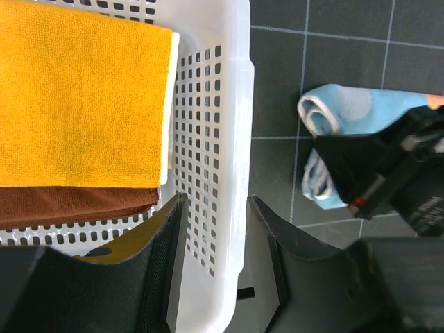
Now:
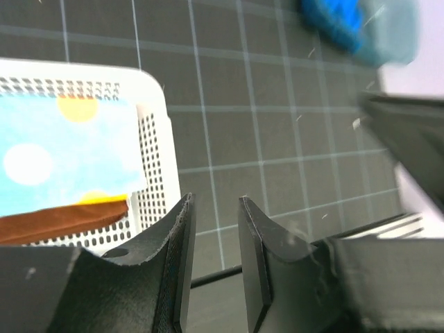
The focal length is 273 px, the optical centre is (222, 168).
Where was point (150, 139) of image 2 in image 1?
[208, 97]
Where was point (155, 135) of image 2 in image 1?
[217, 93]
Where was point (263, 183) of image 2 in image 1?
hidden
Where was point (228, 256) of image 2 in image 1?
hidden
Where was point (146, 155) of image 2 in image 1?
[197, 121]
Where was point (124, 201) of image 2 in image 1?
[153, 189]
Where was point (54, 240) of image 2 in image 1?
[48, 226]
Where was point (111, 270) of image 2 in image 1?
on the gripper
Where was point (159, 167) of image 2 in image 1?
[217, 156]
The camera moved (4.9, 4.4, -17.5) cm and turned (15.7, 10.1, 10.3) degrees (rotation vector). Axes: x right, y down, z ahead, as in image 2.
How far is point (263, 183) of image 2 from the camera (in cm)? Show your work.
Match in image 1: hidden, so can't triangulate
Depth ~ 53.2 cm
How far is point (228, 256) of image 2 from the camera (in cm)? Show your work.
Match in image 1: hidden, so can't triangulate
Depth ~ 48.3 cm
